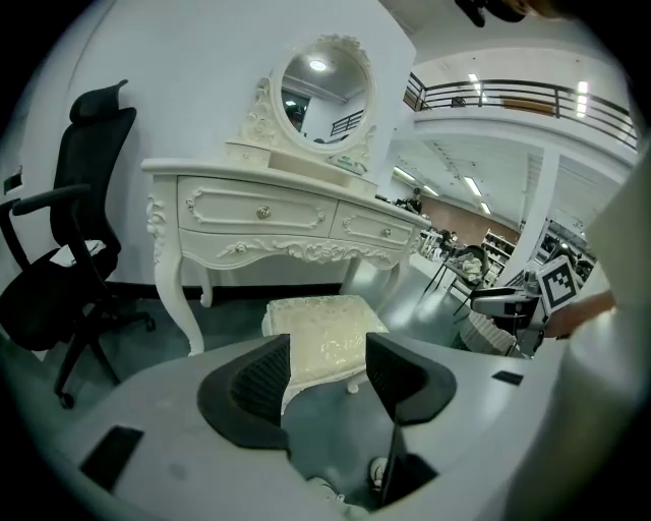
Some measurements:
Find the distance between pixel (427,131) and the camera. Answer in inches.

Roughly 81.8 in

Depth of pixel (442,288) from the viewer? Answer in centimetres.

Roughly 206.9 cm

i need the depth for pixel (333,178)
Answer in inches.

Roughly 26.2 in

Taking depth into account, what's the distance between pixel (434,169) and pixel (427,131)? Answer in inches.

Roughly 86.3 in

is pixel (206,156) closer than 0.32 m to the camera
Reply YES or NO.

NO

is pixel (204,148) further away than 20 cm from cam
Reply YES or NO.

YES

